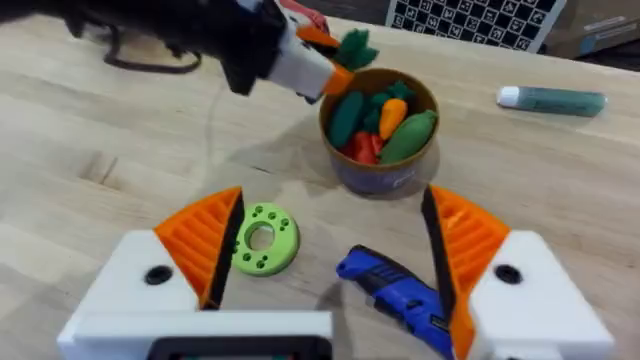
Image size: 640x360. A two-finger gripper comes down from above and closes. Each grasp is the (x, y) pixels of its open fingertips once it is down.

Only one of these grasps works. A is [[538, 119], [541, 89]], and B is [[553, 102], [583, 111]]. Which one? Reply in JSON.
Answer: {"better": "A", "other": "too_narrow"}

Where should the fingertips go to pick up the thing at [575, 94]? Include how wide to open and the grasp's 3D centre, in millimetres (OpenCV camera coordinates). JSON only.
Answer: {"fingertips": [[532, 84], [547, 124]], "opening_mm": 72, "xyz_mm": [307, -102, 523]}

